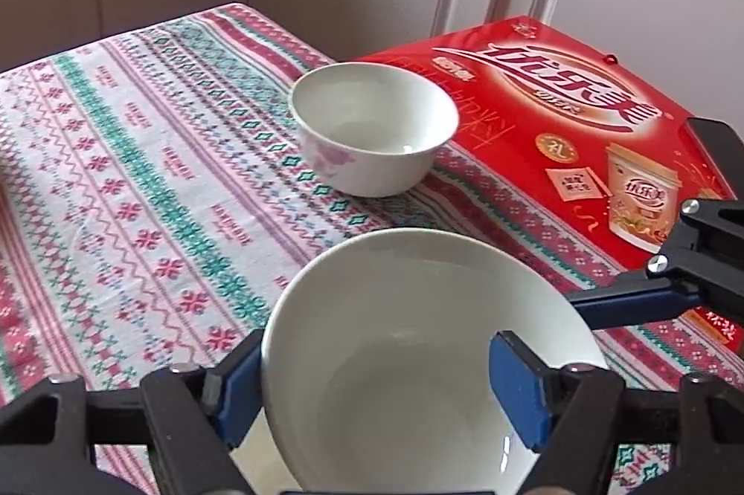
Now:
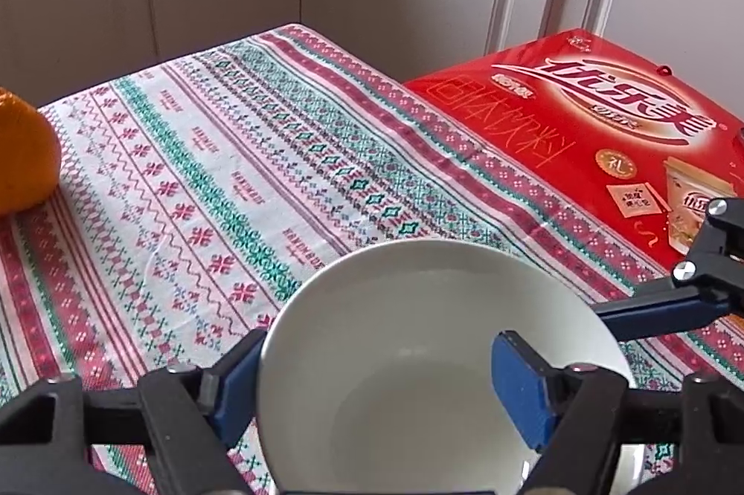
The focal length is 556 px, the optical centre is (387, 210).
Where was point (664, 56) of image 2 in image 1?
[611, 45]
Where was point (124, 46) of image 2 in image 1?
[70, 27]
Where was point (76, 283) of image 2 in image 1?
[3, 257]
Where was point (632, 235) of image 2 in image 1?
[572, 218]
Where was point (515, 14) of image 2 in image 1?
[462, 0]
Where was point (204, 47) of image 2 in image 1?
[145, 24]
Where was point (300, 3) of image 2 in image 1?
out of view
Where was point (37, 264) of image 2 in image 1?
out of view
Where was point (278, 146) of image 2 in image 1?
[211, 122]
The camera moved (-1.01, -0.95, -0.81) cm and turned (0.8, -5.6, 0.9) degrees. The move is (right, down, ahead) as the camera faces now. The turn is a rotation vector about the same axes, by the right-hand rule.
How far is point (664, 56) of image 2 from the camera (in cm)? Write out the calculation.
In image 1: (611, 45)
Lens distortion: too large to triangulate
Depth ≈ 71.1 cm
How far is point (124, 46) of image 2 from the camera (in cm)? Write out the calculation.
In image 1: (70, 27)
Lens distortion: too large to triangulate
Depth ≈ 100.4 cm
